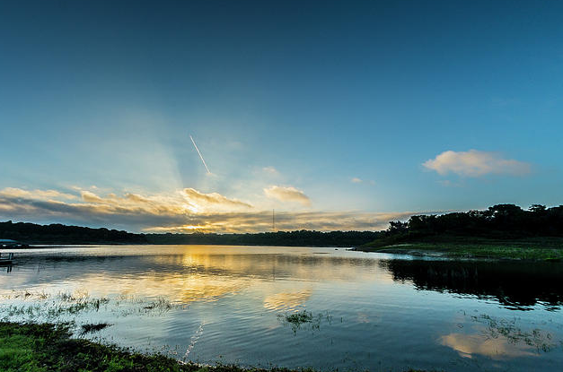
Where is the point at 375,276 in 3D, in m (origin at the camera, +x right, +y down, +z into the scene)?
(15.51, 16.72, 47.58)

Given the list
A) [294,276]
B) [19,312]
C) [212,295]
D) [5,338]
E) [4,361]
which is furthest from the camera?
[294,276]

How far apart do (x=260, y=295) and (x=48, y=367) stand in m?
21.1

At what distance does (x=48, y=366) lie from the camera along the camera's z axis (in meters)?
8.69

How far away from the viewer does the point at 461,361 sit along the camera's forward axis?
13.2 meters

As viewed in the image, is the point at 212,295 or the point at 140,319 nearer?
the point at 140,319

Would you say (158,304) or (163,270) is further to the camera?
(163,270)

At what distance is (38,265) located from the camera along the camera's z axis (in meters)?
51.0

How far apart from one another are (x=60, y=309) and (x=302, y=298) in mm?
21846

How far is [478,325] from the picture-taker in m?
19.7

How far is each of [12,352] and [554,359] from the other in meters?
25.4

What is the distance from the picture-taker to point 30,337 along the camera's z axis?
454 inches

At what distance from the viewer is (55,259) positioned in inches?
2641

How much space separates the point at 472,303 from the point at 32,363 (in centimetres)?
3386

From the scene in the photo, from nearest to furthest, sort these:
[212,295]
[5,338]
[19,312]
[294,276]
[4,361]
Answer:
[4,361] → [5,338] → [19,312] → [212,295] → [294,276]

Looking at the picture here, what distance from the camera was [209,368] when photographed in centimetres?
1004

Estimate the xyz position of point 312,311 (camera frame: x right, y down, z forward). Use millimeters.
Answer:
(2369, 10962, 21869)

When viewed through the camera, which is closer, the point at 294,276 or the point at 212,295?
the point at 212,295

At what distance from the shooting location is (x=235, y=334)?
15116 mm

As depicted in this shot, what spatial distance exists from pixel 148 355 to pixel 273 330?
7.88 m

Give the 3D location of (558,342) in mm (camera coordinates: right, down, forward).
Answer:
(15322, 9330, 16728)

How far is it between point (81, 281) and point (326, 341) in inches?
1478

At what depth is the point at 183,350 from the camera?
40.3ft
